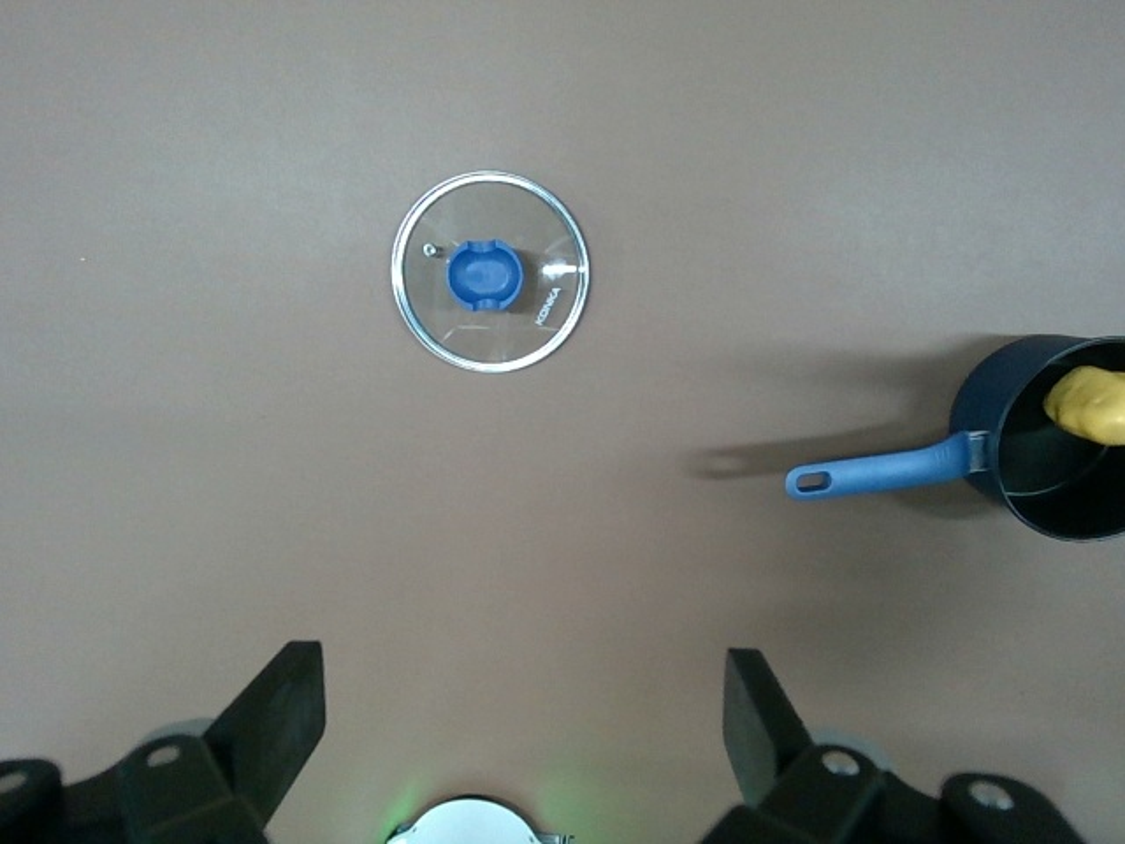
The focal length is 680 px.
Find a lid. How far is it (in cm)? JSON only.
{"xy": [491, 271], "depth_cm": 55.1}
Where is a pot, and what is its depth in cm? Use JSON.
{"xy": [1039, 484], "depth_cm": 63.3}
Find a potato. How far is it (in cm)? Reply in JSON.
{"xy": [1094, 403], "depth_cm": 52.1}
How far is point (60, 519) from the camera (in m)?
0.659
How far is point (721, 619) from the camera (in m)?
0.676
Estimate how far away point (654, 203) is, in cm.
58.6
